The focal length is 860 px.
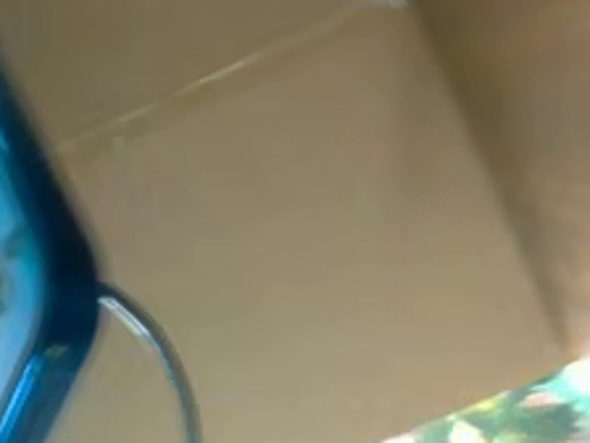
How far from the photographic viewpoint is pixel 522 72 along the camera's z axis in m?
0.66

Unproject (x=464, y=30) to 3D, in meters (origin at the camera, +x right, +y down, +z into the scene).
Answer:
(0.138, -0.160, 0.741)

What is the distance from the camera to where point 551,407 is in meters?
2.48

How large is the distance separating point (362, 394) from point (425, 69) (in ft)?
1.03

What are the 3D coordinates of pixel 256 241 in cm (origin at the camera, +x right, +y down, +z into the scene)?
(-3.9, 1.8, 82.4)

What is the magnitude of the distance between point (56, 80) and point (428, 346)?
436 millimetres

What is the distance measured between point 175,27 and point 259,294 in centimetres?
26.5

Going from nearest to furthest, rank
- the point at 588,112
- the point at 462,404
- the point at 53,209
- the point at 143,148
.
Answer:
1. the point at 53,209
2. the point at 588,112
3. the point at 143,148
4. the point at 462,404

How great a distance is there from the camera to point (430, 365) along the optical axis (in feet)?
2.81

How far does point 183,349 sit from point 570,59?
17.21 inches

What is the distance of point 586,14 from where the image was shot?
536 mm

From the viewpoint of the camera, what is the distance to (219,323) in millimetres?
828

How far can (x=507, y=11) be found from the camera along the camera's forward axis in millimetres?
643

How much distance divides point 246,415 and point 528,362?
0.898ft

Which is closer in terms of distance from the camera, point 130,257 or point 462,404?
point 130,257

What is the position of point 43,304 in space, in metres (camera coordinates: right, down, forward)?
(-0.027, 0.009, 0.088)

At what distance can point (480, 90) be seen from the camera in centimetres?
76.8

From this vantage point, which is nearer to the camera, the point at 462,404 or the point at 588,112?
the point at 588,112

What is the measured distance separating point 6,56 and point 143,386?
0.34m

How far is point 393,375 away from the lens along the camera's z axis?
85.4 cm

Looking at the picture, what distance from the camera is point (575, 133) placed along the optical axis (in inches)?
24.79

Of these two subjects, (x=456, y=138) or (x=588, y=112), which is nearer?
(x=588, y=112)

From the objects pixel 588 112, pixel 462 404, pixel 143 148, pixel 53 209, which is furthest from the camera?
pixel 462 404
